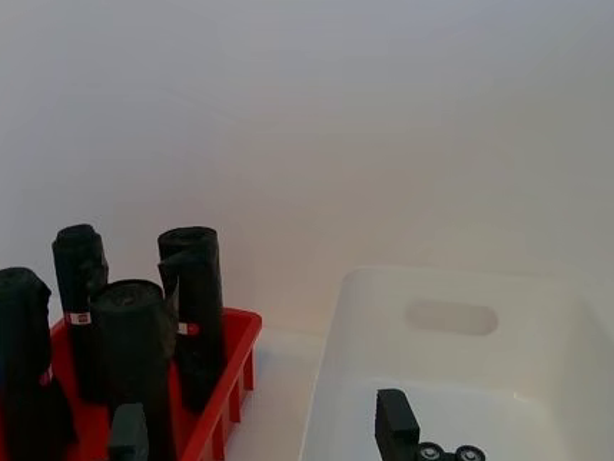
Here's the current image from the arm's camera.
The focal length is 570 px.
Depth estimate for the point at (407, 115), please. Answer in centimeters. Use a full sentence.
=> In camera coordinates, the point at (407, 115) has a depth of 51.6 centimeters.
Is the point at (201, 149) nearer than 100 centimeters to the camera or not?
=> yep
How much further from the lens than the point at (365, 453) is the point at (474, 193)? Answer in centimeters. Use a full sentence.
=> With the point at (365, 453) set to zero depth, the point at (474, 193) sits at 8.4 centimeters.
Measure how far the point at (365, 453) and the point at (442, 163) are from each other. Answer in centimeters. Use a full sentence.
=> Going straight from the point at (365, 453) to the point at (442, 163) covers 26.0 centimeters.
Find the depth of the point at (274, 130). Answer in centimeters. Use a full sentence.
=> In this image, the depth of the point at (274, 130) is roughly 54.5 centimeters.
